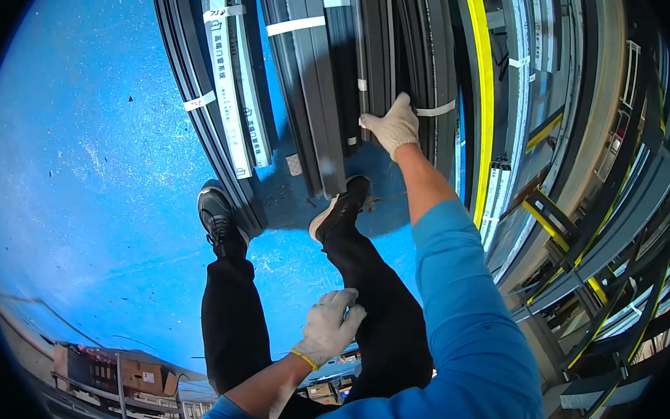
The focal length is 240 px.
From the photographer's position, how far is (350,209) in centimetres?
65.5

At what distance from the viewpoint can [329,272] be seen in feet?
3.21

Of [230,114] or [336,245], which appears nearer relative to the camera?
[230,114]

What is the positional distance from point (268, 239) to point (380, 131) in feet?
1.58

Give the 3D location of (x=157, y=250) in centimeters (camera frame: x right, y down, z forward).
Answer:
(-57.6, 14.2, 59.7)

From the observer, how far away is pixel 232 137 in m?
0.40

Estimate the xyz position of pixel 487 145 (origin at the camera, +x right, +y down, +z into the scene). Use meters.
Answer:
(0.413, -0.169, 0.522)

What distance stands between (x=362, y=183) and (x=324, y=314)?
39.6cm

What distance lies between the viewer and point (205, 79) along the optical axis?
0.33 metres

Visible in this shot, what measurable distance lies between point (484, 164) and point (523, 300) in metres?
0.60

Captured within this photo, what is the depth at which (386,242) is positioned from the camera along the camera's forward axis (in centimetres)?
100.8

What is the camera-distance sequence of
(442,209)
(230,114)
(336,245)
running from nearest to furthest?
(442,209)
(230,114)
(336,245)

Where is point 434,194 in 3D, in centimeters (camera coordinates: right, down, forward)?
(16.0, -2.3, 35.2)

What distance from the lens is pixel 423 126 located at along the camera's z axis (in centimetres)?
50.4

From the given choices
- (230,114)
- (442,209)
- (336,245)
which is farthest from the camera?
(336,245)

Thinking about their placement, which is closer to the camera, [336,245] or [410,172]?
[410,172]

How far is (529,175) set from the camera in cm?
104.6

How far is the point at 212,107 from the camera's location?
1.230ft

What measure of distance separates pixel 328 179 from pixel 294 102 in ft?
0.69

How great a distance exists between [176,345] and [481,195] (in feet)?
5.79

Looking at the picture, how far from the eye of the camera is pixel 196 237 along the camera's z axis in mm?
617

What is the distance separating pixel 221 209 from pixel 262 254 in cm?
27.6

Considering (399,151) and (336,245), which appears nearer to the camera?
(399,151)
